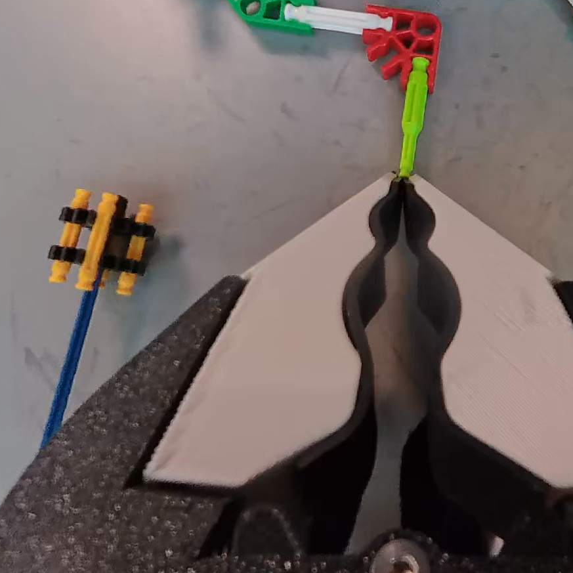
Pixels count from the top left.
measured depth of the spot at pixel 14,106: 7.4 inches
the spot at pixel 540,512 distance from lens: 2.4 inches
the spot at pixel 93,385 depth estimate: 6.7 inches
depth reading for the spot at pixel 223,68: 6.7 inches
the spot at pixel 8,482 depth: 6.8 inches
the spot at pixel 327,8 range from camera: 6.1 inches
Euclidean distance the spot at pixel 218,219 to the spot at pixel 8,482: 3.6 inches
